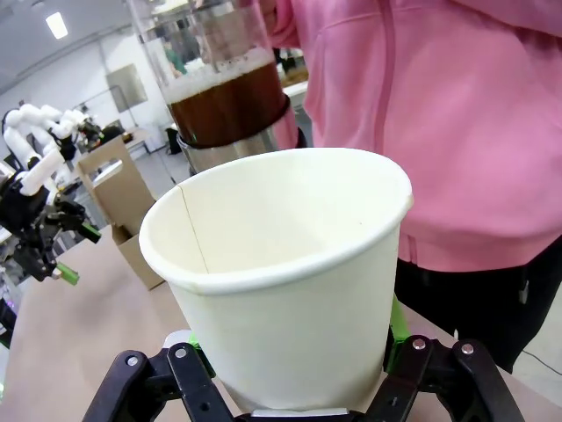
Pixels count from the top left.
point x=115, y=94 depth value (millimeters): 4852
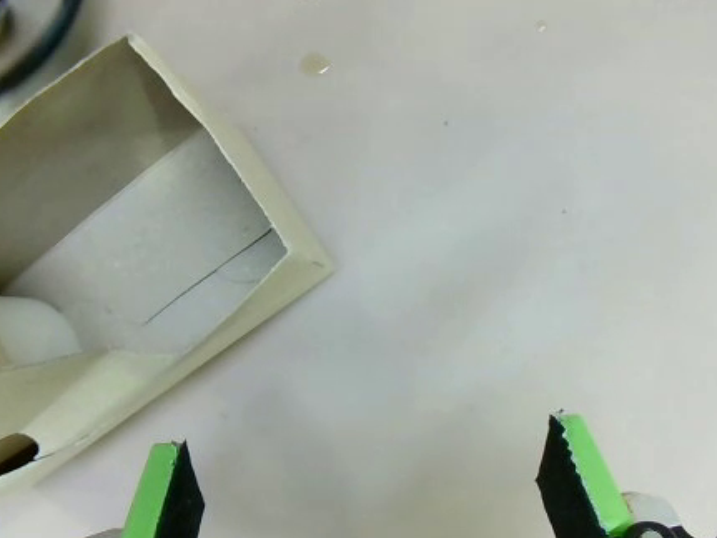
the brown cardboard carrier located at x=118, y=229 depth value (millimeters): 254
